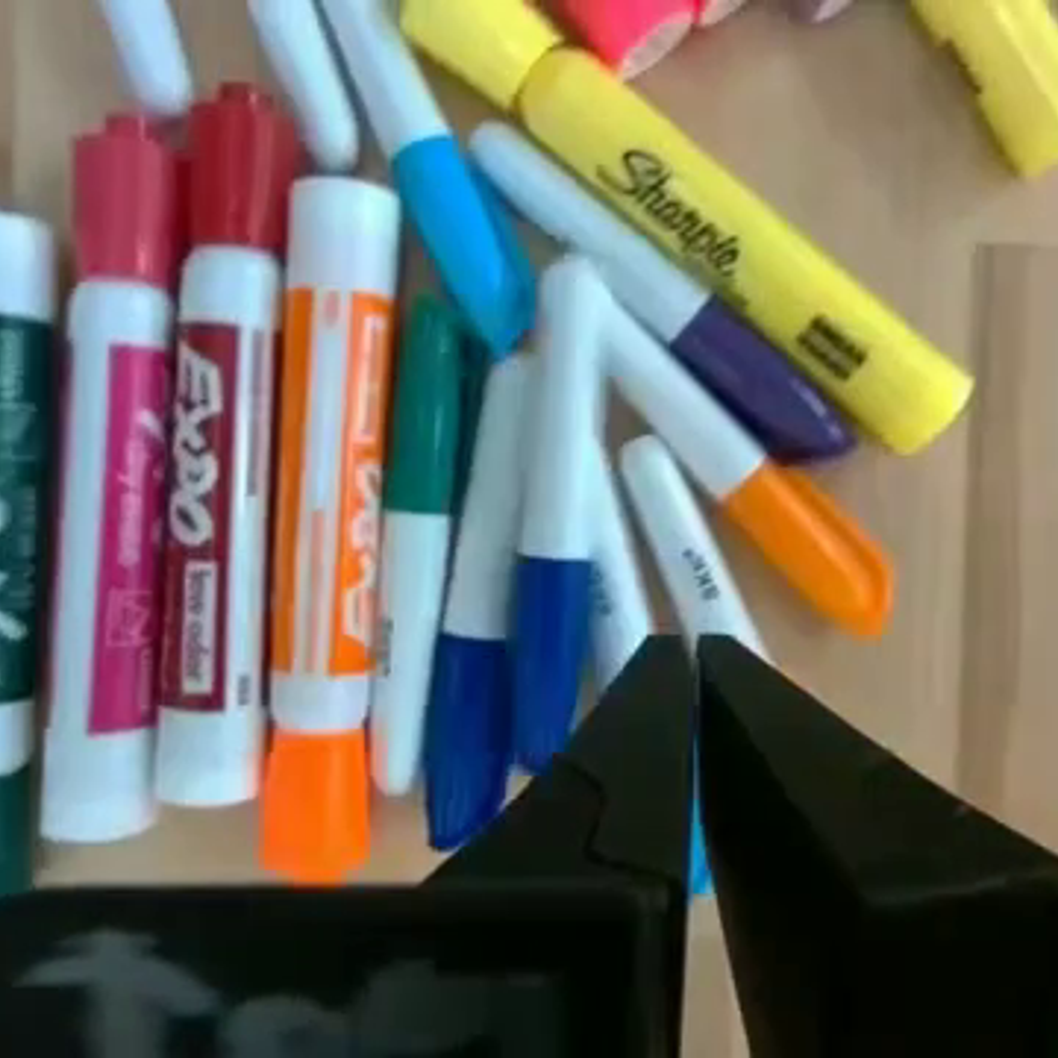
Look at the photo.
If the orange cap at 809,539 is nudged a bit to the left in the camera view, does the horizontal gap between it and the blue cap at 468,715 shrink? yes
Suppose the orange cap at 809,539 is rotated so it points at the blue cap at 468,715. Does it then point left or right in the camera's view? left
